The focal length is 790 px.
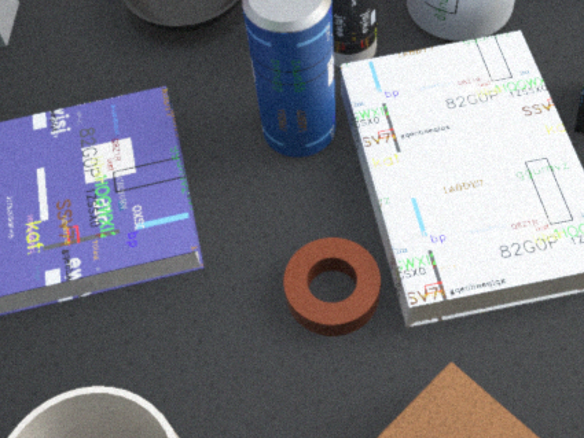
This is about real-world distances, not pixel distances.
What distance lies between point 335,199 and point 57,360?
21.3 cm

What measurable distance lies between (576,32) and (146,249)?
0.368 meters

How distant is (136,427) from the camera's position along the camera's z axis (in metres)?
0.430

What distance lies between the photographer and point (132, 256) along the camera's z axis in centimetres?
51.1

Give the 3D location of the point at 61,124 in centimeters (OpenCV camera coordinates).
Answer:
(-16.5, -6.8, 57.0)

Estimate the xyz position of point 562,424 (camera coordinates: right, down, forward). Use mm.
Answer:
(159, 121, 463)

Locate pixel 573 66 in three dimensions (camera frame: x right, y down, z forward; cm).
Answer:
(21.2, -11.5, 59.9)

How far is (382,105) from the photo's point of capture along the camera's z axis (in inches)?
21.73

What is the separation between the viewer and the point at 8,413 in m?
0.489

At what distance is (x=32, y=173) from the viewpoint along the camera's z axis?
550 mm

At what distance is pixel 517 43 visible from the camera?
57.2 cm

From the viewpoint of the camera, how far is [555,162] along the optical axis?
518mm

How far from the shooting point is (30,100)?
61.7 cm

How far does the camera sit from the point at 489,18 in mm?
595
